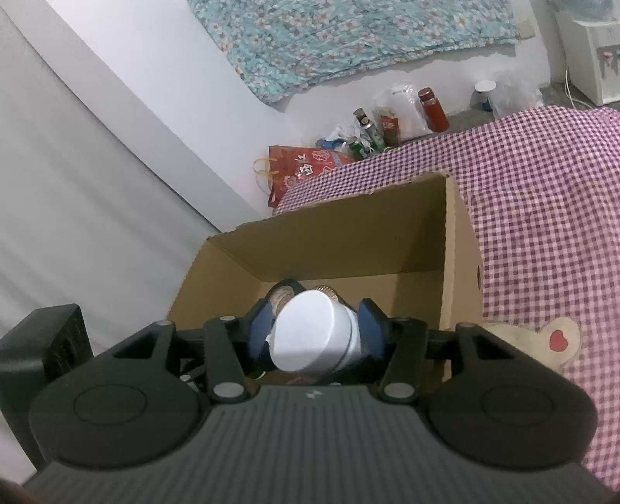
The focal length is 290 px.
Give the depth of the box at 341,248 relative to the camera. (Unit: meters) ~0.260 m
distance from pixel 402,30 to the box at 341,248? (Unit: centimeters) ~108.7 cm
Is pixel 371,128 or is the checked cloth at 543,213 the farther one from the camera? pixel 371,128
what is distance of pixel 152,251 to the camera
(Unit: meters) ~1.149 m
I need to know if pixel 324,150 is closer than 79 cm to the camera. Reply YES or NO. NO
